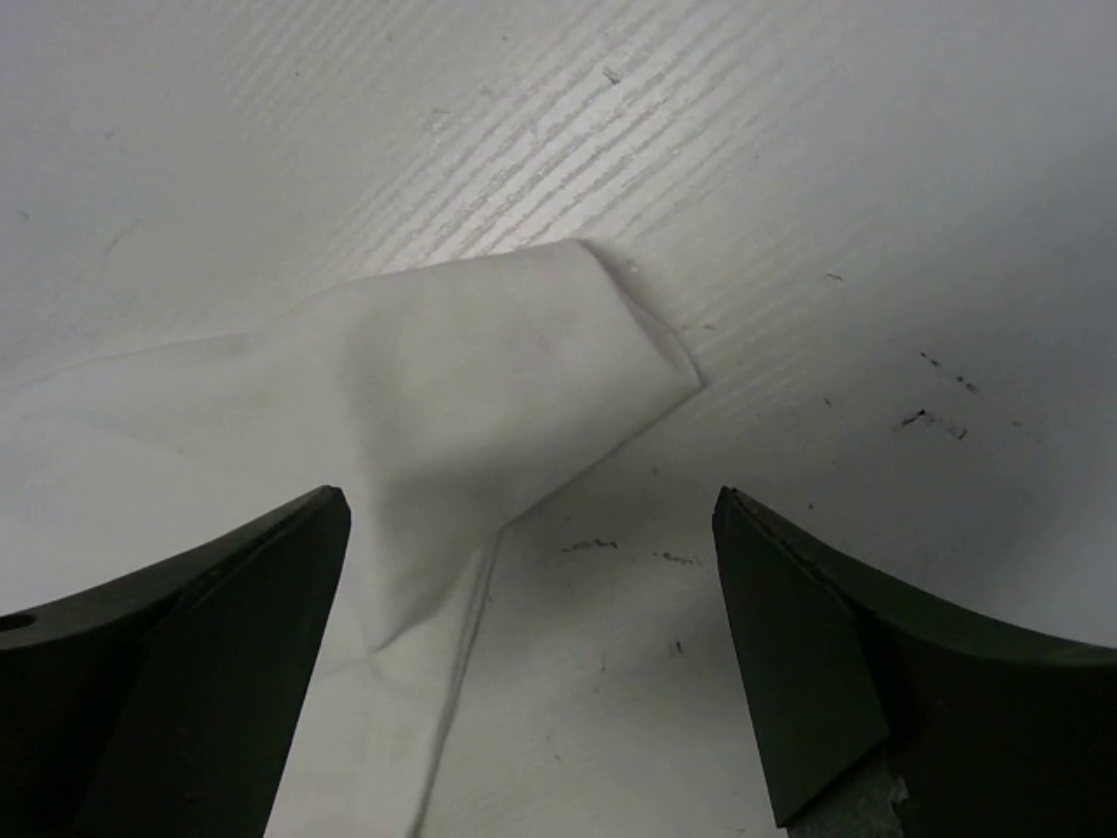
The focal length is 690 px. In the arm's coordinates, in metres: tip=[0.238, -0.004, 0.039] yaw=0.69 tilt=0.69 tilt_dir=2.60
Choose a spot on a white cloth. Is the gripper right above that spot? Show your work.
White cloth: pixel (447, 393)
Going straight down, the gripper lands at: (564, 467)
Offset right in the picture ≈ -0.032 m
Offset up in the picture ≈ 0.018 m
Picture right, in the arm's axes = (cos(yaw), sin(yaw)) = (cos(0.69), sin(0.69)) = (0.771, 0.637)
Picture up, in the arm's axes = (-sin(yaw), cos(yaw)) = (-0.637, 0.771)
Move = offset right × picture right + offset up × picture up = -0.032 × (0.771, 0.637) + 0.018 × (-0.637, 0.771) = (-0.036, -0.007) m
New position = tip + move = (0.238, -0.004) + (-0.036, -0.007) = (0.202, -0.011) m
Length of the move = √((-0.036)² + (-0.007)²) = 0.037 m
Lined up (within 0.02 m)? 0.037 ≥ 0.02, so no
